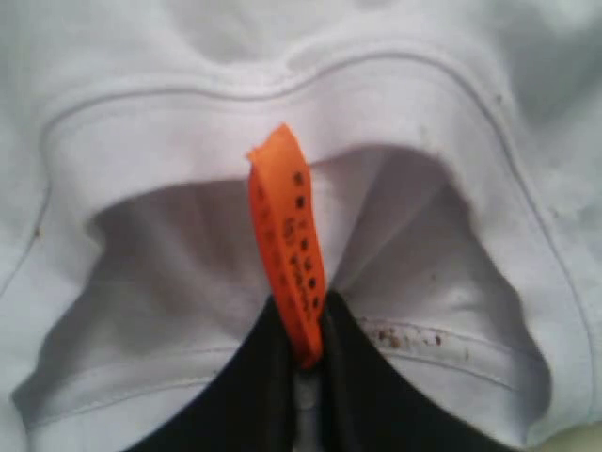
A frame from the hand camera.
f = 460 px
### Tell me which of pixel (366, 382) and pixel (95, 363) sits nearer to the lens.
Pixel (366, 382)

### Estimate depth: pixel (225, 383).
7.7 centimeters

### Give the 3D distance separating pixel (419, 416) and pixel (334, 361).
2.2 centimeters

